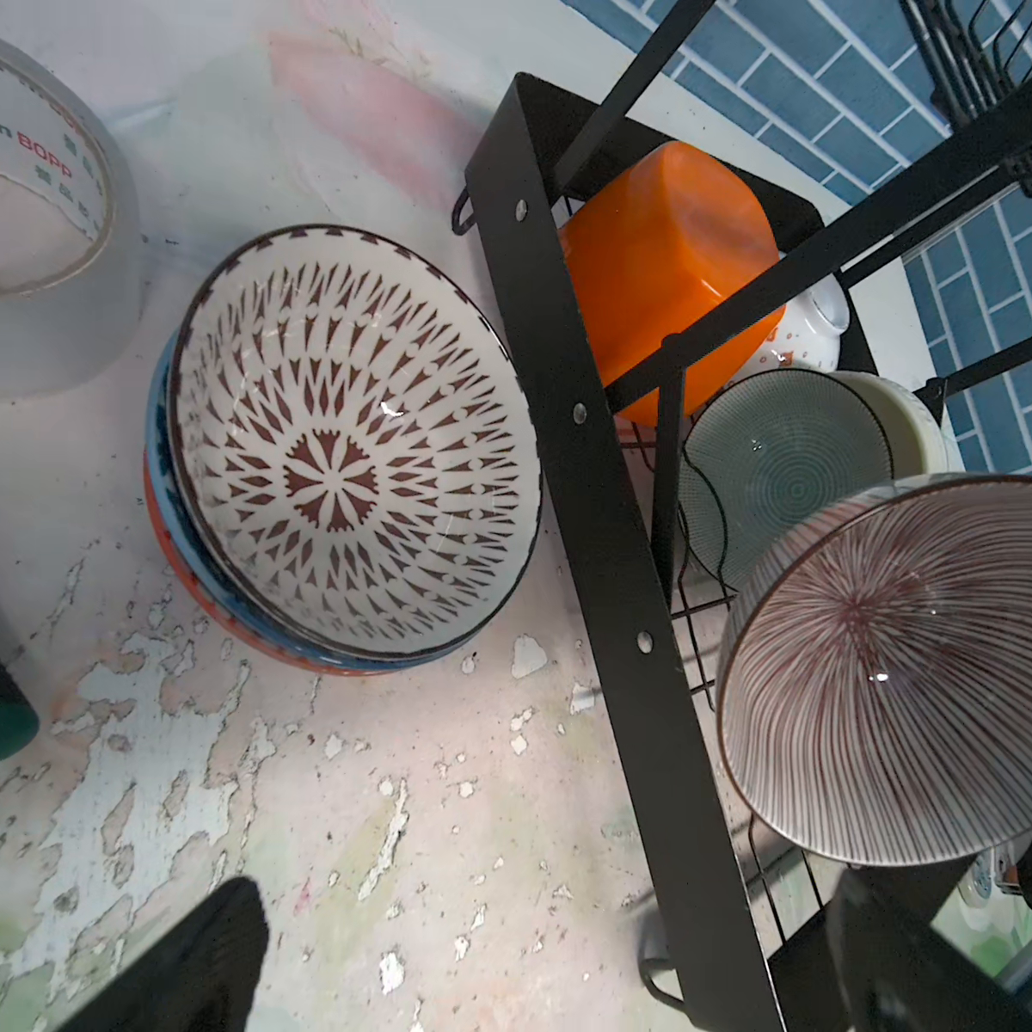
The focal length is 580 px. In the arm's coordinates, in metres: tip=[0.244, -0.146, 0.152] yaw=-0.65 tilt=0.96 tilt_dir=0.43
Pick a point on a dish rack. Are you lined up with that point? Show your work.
Dish rack: pixel (749, 958)
Spot straight below the gripper: (306, 841)
Error right in the image: about 0.139 m
Error up in the image: about -0.039 m
Image right, in the arm's axes = (cos(yaw), sin(yaw)) = (cos(-0.65), sin(-0.65)) = (0.796, -0.605)
Image up, in the arm's axes = (-sin(yaw), cos(yaw)) = (0.605, 0.796)
Move = error right * image right + error up * image up = 0.139 * (0.796, -0.605) + (-0.039) * (0.605, 0.796) = (0.087, -0.115) m
New position = tip + move = (0.244, -0.146) + (0.087, -0.115) = (0.331, -0.261) m
Length of the move = sqrt(0.087^2 + (-0.115)^2) = 0.144 m
Lined up (within 0.02 m)? 0.144 >= 0.02, so no
